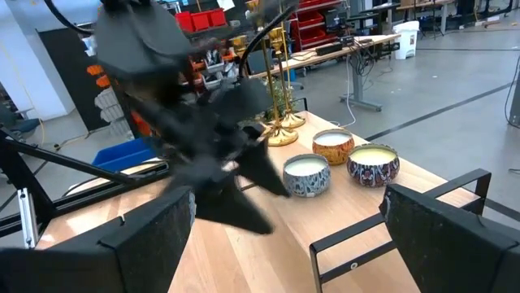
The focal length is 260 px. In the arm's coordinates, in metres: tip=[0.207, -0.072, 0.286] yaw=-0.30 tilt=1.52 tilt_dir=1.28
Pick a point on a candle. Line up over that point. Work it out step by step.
Candle: at (307, 166)
Spot straight below the gripper: below the image
Offset right in the image: about 0.026 m
Offset up in the image: about 0.210 m
Image right, in the arm's axes = (cos(yaw), sin(yaw)) = (cos(-0.30), sin(-0.30)) = (0.955, -0.296)
Image up, in the arm's axes = (-sin(yaw), cos(yaw)) = (0.296, 0.955)
Move = offset right * image right + offset up * image up = 0.026 * (0.955, -0.296) + 0.210 * (0.296, 0.955) = (0.087, 0.193) m
New position = tip + move = (0.207, -0.072) + (0.087, 0.193) = (0.294, 0.121) m
Length of the move = sqrt(0.087^2 + 0.193^2) = 0.212 m
Lined up before moving (within 0.02 m)? 0.212 >= 0.02, so no
